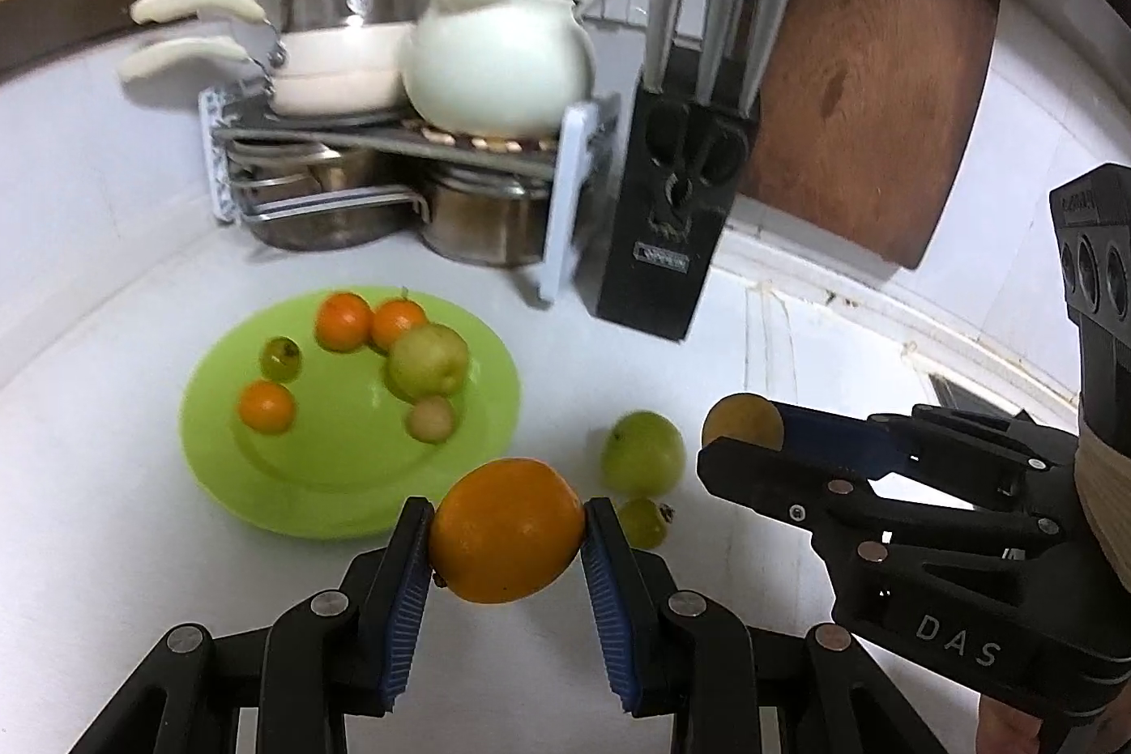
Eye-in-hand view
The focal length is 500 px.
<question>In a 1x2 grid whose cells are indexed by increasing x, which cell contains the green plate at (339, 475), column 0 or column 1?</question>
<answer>column 0</answer>
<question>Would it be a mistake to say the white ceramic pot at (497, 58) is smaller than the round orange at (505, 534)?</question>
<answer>yes</answer>
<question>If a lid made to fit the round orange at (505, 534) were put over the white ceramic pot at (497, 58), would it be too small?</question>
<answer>yes</answer>
